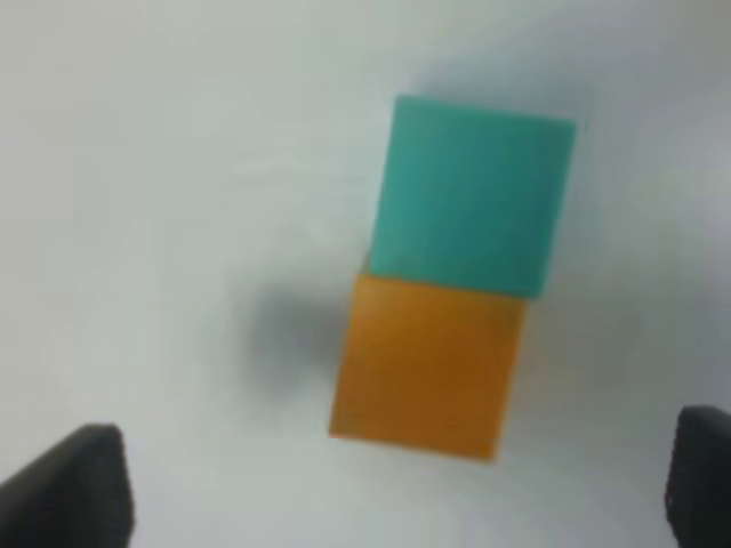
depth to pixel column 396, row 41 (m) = 0.185
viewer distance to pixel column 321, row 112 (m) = 0.187
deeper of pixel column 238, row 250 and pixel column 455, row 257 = pixel column 238, row 250
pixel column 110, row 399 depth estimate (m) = 0.198
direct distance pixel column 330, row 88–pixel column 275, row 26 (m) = 0.022
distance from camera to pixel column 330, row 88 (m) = 0.187
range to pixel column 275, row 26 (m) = 0.187
